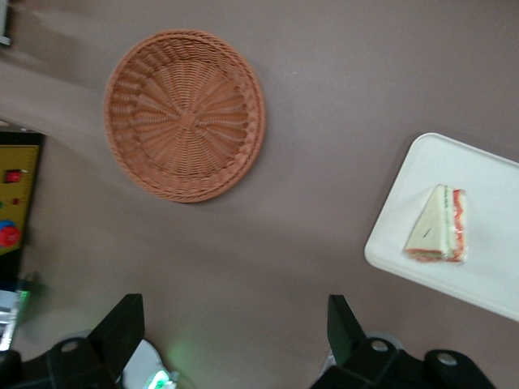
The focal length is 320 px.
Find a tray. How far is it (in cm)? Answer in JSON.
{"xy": [495, 235], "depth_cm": 57.4}
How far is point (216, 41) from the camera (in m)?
0.516
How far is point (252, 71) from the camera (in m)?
0.517
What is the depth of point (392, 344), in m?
0.106
